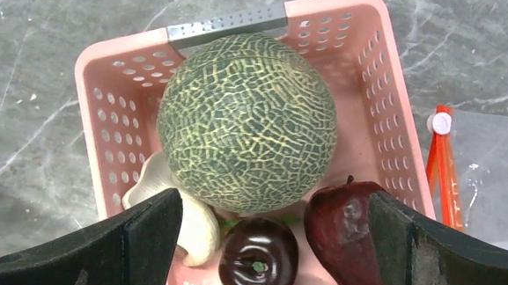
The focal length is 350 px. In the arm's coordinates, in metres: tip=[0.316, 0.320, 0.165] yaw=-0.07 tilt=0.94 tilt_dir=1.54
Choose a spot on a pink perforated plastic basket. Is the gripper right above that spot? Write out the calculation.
Pink perforated plastic basket: pixel (340, 30)
Going straight down, the gripper lands at: (285, 189)
Error right in the image ≈ 0.037 m
Error up in the image ≈ 0.116 m
Image right, in the arm's axes = (cos(yaw), sin(yaw)) = (cos(-0.07), sin(-0.07)) = (0.998, -0.070)
Image up, in the arm's axes = (-sin(yaw), cos(yaw)) = (0.070, 0.998)
Move = error right × image right + error up × image up = 0.037 × (0.998, -0.070) + 0.116 × (0.070, 0.998) = (0.045, 0.113) m
Goal = tip + move = (0.316, 0.320) + (0.045, 0.113) = (0.361, 0.433) m
Distance to move = √(0.045² + 0.113²) = 0.122 m
Lined up (within 0.02 m)? 0.122 ≥ 0.02, so no
